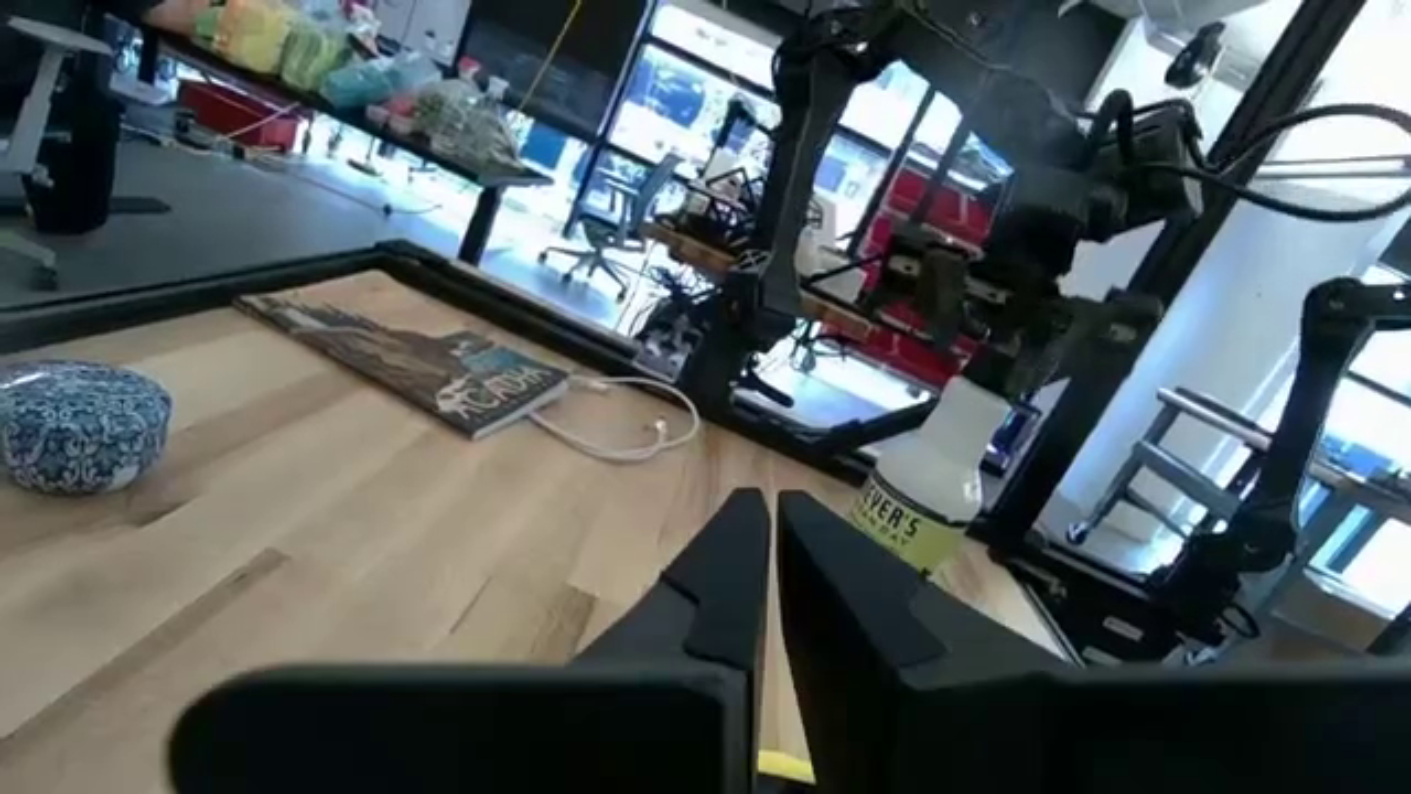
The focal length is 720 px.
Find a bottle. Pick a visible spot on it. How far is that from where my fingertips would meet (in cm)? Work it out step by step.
Where the fingertips would meet: pixel (776, 530), depth ≈ 11.0 cm
Bottle: pixel (918, 506), depth ≈ 42.0 cm
Forward = object depth - fingertip depth = 42.0 - 11.0 = 31.0 cm
Right of the fingertips ≈ 11.2 cm
Down from the fingertips ≈ 4.0 cm
Total distance = √(forward² + right² + down²) = √(31.0² + 11.2² + 4.0²) = 33.2 cm
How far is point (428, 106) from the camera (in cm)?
222.9
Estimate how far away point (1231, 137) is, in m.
0.640
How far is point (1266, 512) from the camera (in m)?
0.732
